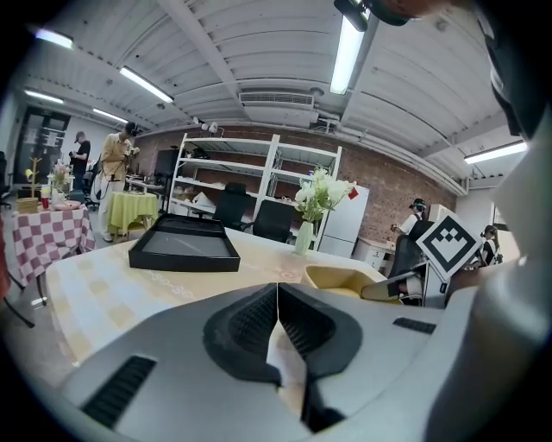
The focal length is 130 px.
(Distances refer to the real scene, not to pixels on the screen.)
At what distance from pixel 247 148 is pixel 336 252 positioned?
2.33 meters

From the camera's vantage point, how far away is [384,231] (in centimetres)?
215.2

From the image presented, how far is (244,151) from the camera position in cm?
236.9

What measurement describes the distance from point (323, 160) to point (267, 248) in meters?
1.99

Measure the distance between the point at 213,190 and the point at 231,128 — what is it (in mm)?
1495

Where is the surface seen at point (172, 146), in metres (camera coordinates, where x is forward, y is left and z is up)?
(2.437, 2.528, 1.826)

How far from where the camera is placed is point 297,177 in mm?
1829

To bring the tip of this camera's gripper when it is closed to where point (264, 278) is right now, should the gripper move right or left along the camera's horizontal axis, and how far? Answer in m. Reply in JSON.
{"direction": "left", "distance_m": 0.032}

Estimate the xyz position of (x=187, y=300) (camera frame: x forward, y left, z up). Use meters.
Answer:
(0.152, 0.129, -0.118)

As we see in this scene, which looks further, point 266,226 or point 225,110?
point 225,110

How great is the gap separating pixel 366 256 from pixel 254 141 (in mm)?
2538

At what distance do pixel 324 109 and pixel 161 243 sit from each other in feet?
9.32

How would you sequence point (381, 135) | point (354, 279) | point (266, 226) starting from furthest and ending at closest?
point (381, 135), point (266, 226), point (354, 279)

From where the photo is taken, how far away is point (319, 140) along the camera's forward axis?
223.6 centimetres

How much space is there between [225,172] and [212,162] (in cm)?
61.8

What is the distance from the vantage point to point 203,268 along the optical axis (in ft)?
0.75

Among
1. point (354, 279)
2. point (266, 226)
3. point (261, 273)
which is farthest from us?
point (266, 226)

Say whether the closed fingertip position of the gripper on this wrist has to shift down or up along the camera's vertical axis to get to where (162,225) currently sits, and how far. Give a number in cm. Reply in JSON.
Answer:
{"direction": "up", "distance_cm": 3.8}

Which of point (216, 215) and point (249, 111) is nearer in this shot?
point (216, 215)

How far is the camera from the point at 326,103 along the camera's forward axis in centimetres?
168.2

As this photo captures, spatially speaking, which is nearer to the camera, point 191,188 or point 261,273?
point 261,273

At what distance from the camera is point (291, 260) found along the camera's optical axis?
0.40 m

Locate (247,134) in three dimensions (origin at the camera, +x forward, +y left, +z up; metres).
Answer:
(2.467, 0.586, 1.859)

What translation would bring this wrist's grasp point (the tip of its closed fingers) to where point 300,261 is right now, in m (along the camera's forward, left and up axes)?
(0.304, -0.075, -0.080)

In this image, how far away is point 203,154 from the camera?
2.23 metres

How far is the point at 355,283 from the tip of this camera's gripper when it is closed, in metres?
0.19

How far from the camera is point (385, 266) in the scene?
6.340 feet
